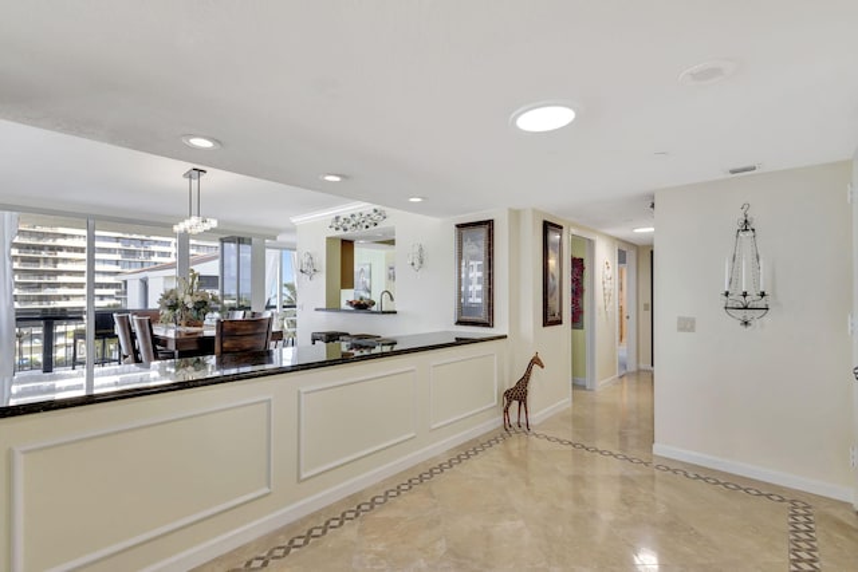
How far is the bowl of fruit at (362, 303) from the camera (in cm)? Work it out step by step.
Endpoints: (346, 303), (375, 303)
True span ≈ 38.5 cm
Span in the image = 375 - 346 = 29 px
Focal length ≈ 410 px
Depth = focal length * true span / span in the image = 410 * 38.5 / 29 = 544.3 cm
